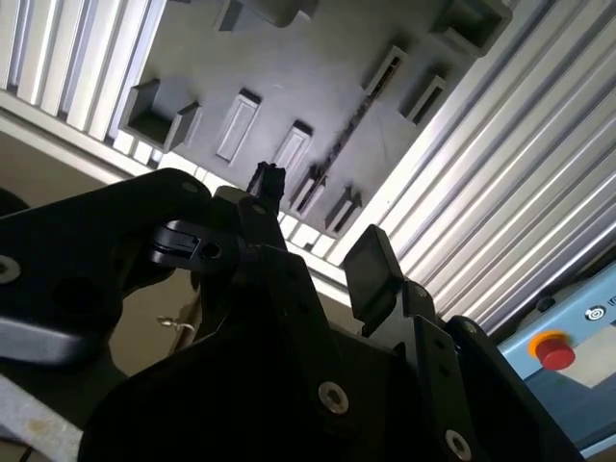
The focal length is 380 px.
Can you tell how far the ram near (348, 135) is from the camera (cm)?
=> 30.1
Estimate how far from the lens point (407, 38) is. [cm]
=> 26.7
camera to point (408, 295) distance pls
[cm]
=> 11.4
